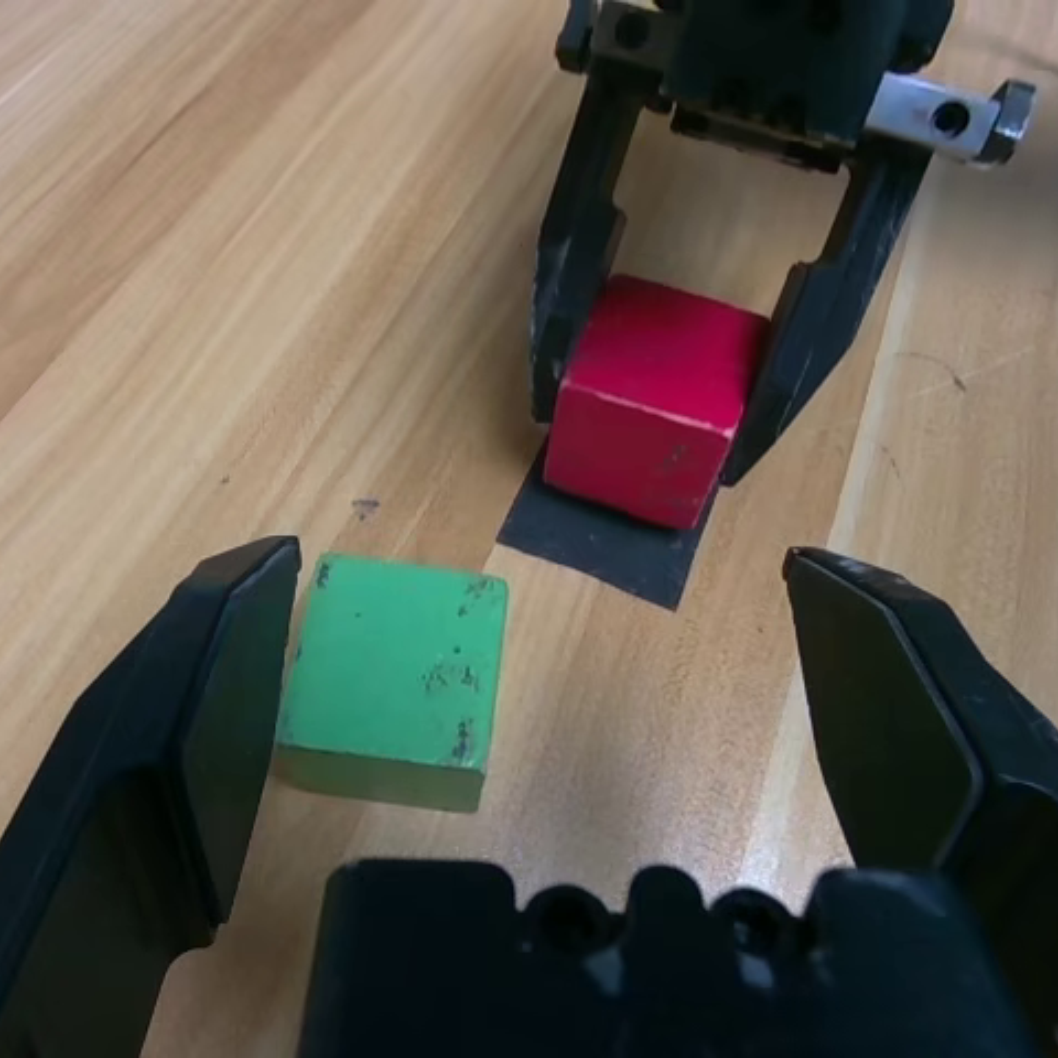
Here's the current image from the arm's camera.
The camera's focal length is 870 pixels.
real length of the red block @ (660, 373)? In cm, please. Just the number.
5.3
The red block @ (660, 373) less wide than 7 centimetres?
Yes.
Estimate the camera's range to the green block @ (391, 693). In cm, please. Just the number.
16.1
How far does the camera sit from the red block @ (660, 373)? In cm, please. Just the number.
19.2
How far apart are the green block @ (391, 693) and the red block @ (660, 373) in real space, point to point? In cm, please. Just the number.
9.1
